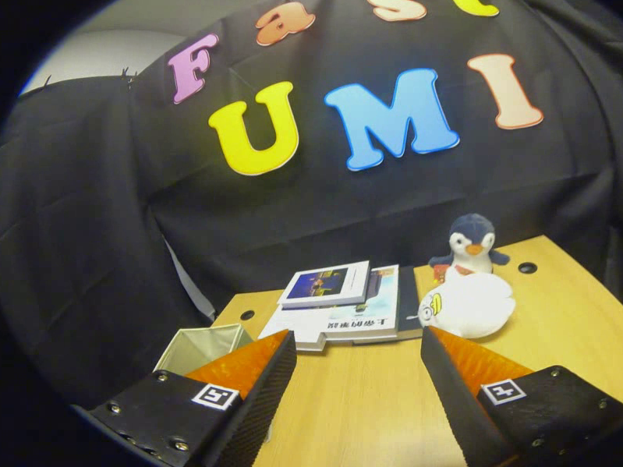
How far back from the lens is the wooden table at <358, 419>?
331 mm.

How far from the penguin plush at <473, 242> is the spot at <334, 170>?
489 mm.

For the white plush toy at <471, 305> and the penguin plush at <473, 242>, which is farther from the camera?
The penguin plush.

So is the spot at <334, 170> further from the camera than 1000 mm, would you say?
No.

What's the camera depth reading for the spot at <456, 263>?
492 mm.

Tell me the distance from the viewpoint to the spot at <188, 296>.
1172 mm.

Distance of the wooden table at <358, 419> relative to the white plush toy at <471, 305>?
321 mm.

